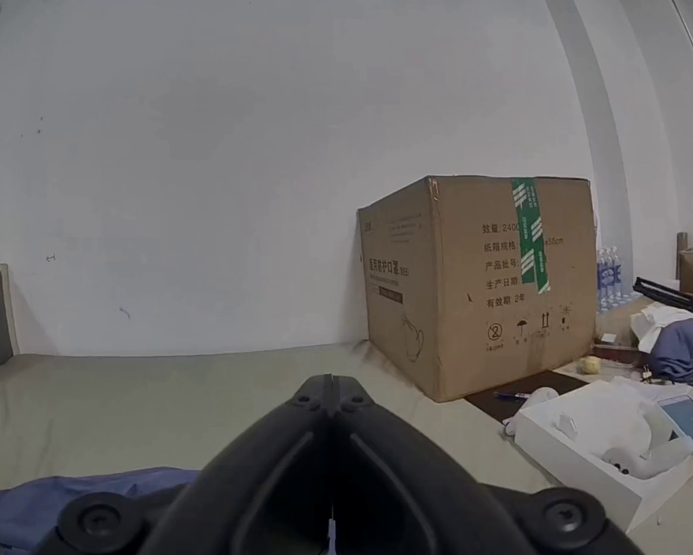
What is the depth value of point 108,450?
A) 15 centimeters
B) 87 centimeters
C) 48 centimeters
D) 27 centimeters
C)
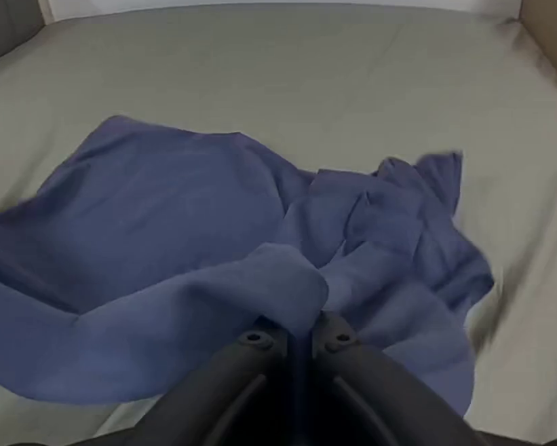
What is the depth value of point 23,78?
A) 100 centimeters
B) 65 centimeters
C) 42 centimeters
B)
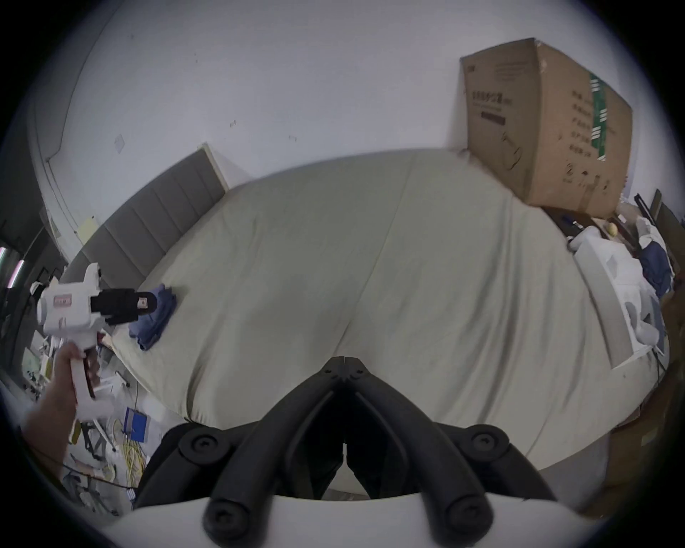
What is the depth value of point 292,332?
A) 32 centimeters
B) 65 centimeters
A)
